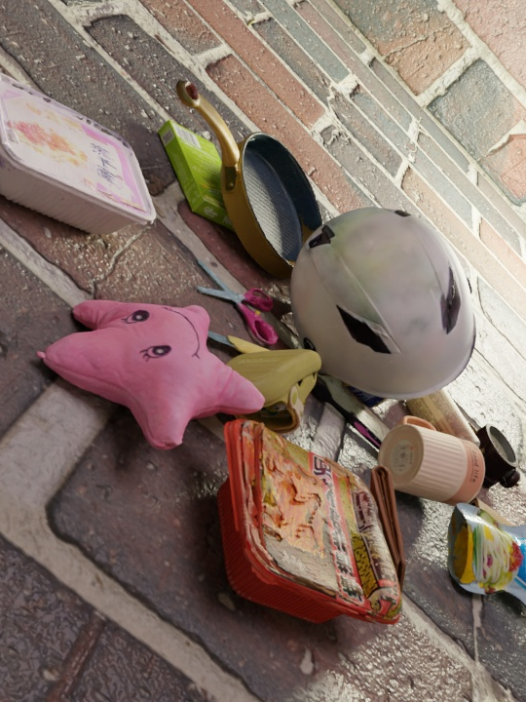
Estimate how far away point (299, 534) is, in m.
0.737
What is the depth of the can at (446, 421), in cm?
122.7
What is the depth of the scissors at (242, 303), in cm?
105.1
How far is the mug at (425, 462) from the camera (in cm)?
107.9
